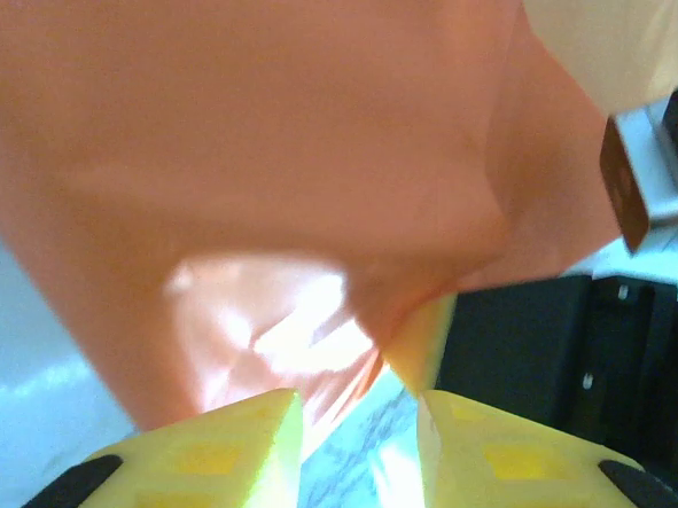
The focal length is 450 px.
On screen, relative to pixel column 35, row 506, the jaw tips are higher.
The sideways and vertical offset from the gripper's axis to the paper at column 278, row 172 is 2.3 cm left and 3.7 cm up.
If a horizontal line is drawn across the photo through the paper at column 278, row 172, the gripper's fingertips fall below it.
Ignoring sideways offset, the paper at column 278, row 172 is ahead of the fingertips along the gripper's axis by 5.0 cm.
